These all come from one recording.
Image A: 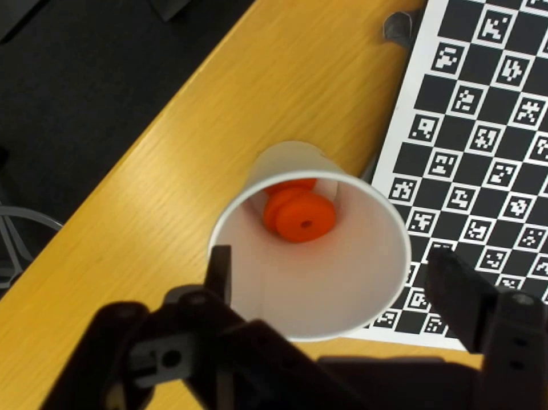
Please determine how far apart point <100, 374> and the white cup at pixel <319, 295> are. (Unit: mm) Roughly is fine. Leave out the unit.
150
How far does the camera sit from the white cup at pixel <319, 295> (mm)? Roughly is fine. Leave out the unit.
223
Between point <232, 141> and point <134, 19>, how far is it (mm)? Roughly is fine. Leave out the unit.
1054
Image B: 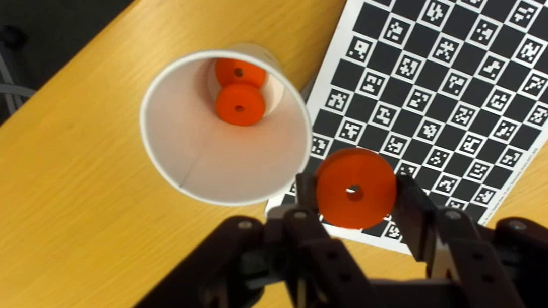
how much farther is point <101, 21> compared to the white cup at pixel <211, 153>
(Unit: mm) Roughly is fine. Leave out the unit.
997
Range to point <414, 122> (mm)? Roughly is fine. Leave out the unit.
286
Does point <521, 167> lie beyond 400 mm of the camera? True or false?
false
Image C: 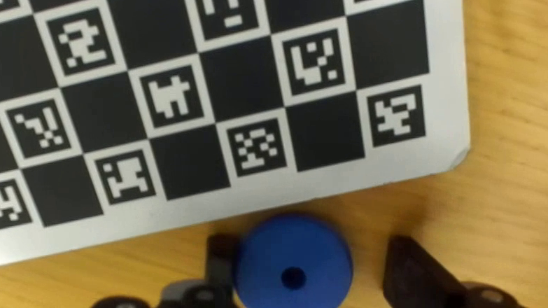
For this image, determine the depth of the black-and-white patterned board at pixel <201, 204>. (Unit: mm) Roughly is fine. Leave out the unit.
153
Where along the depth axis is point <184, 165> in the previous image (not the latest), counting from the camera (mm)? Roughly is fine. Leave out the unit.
222
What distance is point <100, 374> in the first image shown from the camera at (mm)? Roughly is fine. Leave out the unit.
86
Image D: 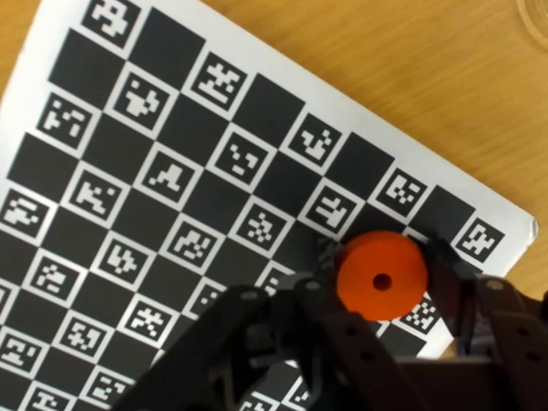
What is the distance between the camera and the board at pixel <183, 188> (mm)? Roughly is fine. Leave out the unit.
161
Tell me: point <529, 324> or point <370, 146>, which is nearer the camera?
point <529, 324>
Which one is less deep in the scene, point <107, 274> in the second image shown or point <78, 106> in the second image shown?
point <78, 106> in the second image shown
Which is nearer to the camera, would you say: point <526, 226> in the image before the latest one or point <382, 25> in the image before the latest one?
point <382, 25> in the image before the latest one
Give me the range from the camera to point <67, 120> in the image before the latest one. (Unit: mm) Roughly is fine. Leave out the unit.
142
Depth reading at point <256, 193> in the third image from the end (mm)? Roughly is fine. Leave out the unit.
214
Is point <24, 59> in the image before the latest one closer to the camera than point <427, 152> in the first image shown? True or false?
true
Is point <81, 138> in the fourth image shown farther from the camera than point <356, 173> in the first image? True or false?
false
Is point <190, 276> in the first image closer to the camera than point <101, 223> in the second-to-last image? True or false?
false
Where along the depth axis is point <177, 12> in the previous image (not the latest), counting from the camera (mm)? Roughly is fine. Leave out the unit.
136
